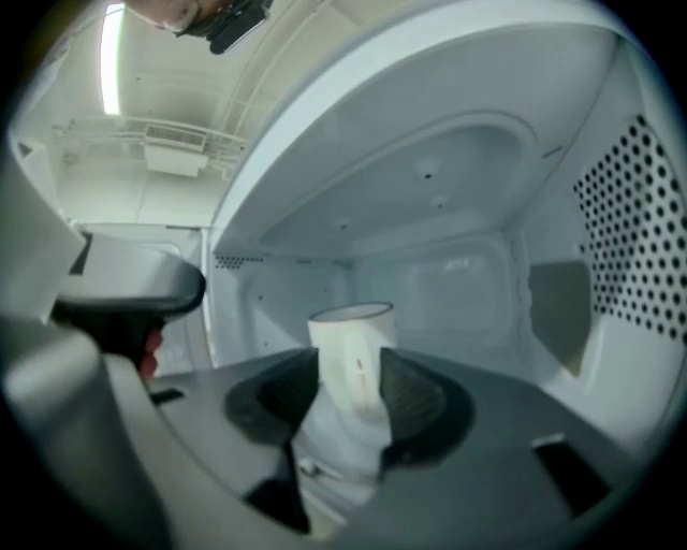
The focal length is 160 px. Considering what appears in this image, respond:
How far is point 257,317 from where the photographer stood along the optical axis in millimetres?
198

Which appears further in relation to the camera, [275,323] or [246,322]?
[275,323]

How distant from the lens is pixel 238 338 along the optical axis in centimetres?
16.4

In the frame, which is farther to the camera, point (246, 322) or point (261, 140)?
point (246, 322)

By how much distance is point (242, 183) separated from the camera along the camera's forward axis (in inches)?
3.61

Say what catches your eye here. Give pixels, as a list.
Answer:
- white cup (349, 329)
- perforated side wall (632, 236)
- back wall (452, 269)

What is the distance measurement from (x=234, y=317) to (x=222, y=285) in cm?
4.0

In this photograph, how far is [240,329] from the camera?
170 millimetres

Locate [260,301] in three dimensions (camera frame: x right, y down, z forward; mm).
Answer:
(-118, 41, 204)

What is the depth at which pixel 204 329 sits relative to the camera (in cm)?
13.5

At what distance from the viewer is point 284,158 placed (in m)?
0.067

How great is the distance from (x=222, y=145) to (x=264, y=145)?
3421mm

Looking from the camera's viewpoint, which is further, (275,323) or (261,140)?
(275,323)

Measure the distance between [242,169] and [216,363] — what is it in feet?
0.645

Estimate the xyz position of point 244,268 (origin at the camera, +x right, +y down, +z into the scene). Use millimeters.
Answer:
(-129, -4, 184)

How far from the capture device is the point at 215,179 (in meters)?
2.341

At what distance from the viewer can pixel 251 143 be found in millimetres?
78

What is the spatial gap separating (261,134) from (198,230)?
0.136m
